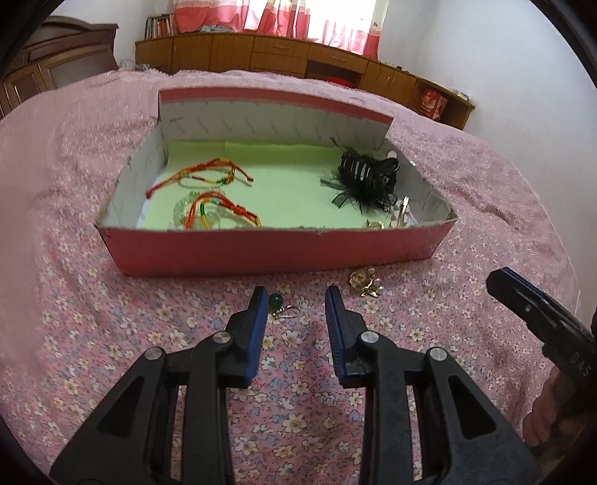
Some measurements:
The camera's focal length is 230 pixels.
1. In this picture, how far from the camera is the spot at [489, 239]? [mm]
approx. 232 millimeters
2. Point to the red box, then give the depth in mm.
[276, 250], 129 millimeters
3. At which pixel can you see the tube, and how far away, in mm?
not in view
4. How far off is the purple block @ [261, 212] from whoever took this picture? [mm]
not visible
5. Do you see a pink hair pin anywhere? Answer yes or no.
no
